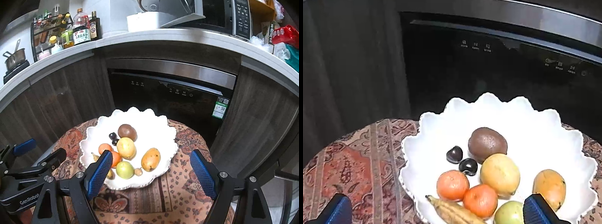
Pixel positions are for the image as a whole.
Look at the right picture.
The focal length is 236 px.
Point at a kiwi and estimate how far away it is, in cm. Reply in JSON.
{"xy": [487, 144], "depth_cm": 35.4}
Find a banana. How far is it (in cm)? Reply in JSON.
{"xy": [462, 220], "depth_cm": 27.0}
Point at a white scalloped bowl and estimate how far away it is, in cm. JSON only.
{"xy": [574, 147], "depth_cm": 33.1}
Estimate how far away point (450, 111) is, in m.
0.401
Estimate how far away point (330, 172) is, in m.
0.382
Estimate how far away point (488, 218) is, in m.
0.303
